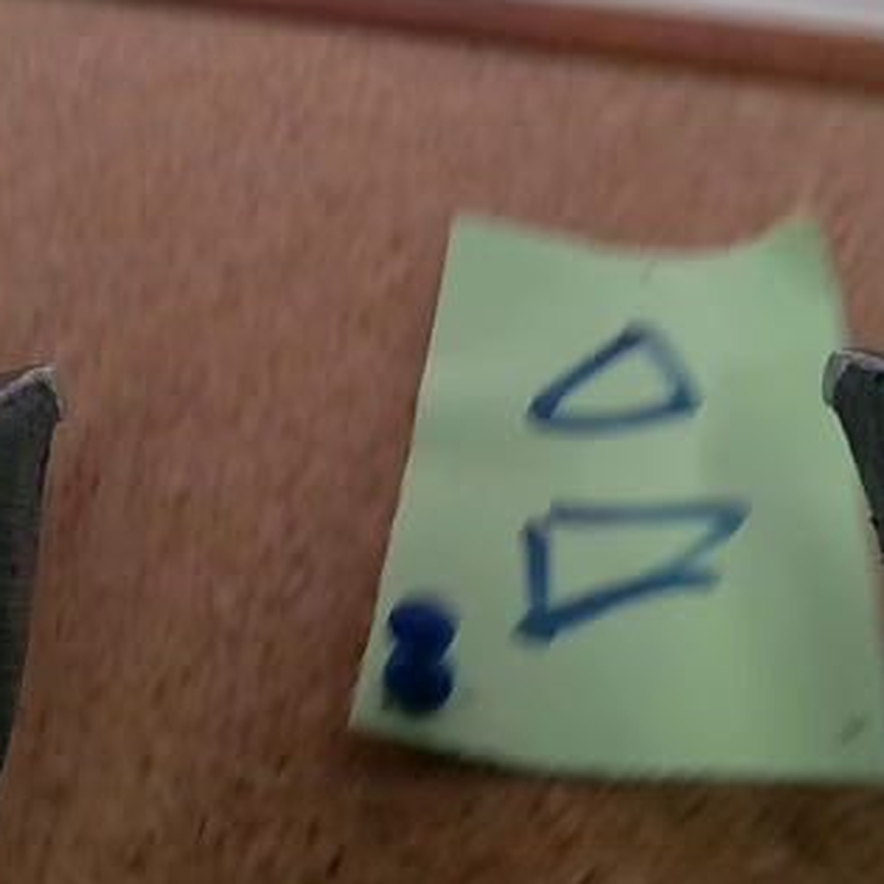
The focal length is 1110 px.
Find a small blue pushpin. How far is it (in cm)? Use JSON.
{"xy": [416, 655], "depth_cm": 11.4}
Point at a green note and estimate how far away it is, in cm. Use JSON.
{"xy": [638, 520], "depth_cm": 12.6}
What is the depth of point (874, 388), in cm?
9.7
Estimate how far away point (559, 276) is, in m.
0.16
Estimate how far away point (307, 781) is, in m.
0.11
